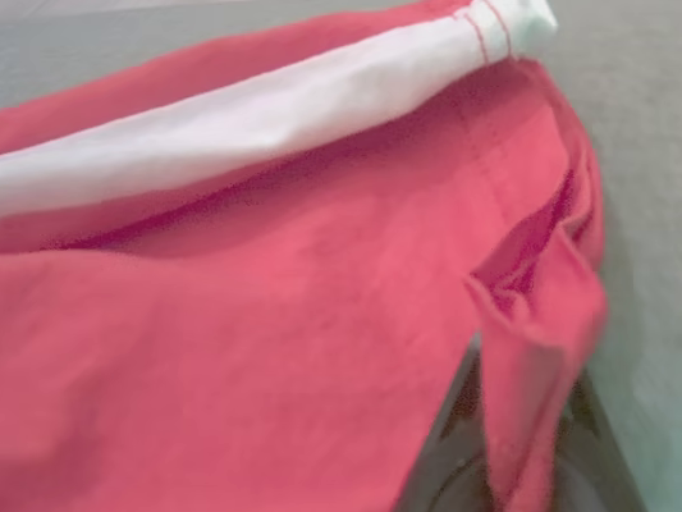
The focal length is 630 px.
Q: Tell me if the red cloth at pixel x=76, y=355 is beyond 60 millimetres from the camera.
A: Yes
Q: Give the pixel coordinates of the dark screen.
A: I can't answer that: there isn't a dark screen in the photo.
